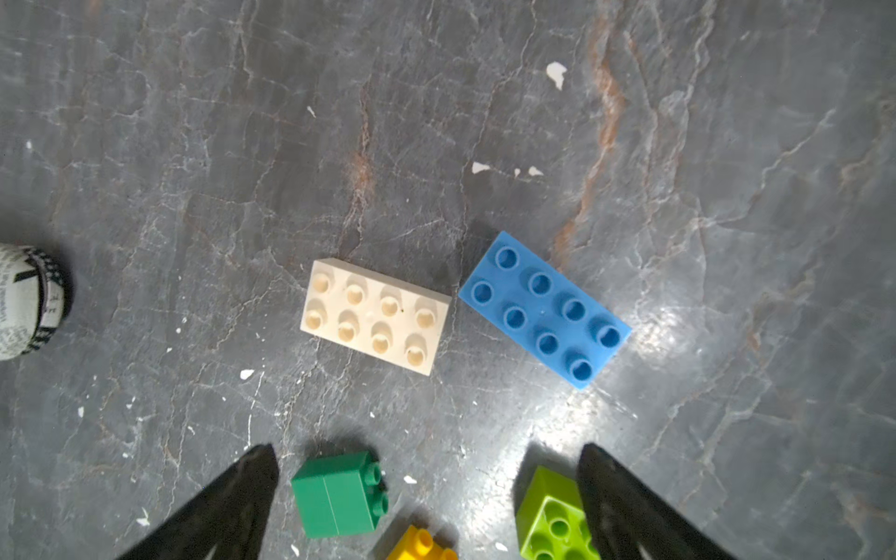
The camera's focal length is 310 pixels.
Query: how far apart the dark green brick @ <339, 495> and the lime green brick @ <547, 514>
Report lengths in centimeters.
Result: 9.9
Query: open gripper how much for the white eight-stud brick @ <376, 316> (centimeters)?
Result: 3.4
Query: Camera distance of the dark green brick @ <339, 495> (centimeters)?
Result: 15.7
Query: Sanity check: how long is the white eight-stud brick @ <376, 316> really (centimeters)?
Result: 6.3
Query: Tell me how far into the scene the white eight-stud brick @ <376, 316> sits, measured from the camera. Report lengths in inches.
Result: 5.5
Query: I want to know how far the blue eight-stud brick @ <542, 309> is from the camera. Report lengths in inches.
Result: 5.0
